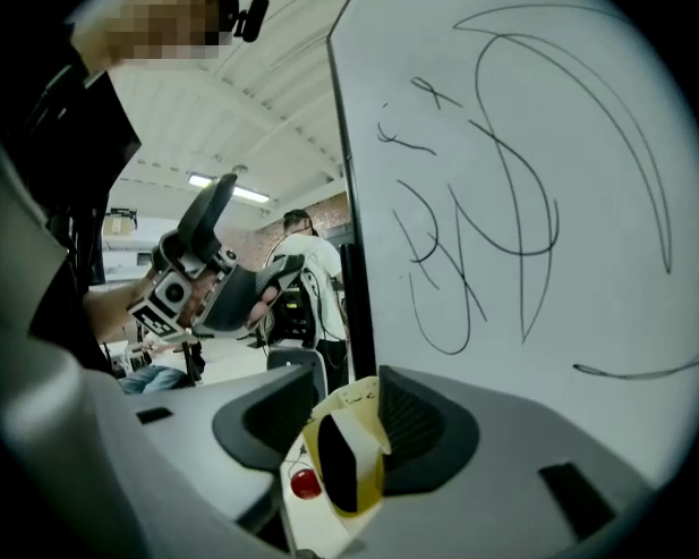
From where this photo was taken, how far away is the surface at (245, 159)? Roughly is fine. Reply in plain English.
It's roughly 1855 mm from the lens.
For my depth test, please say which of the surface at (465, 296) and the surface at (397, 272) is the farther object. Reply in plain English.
Looks like the surface at (397, 272).
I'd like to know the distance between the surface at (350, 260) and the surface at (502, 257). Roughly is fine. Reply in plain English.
Best guess: 153 mm.
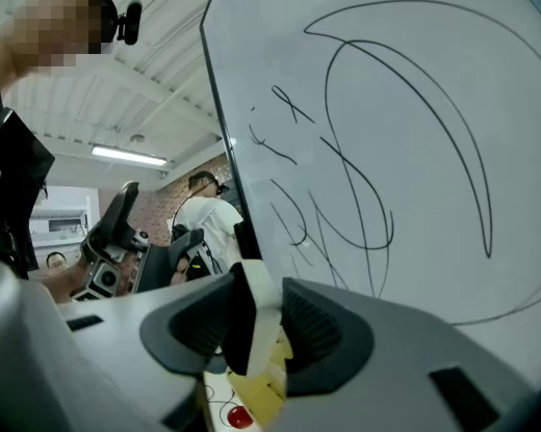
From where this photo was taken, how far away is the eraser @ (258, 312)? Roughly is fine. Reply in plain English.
It's roughly 90 mm from the lens.
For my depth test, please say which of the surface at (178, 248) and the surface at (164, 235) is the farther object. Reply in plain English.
Looks like the surface at (164, 235).
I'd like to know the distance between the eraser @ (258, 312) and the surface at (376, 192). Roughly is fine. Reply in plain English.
Best guess: 100 mm.
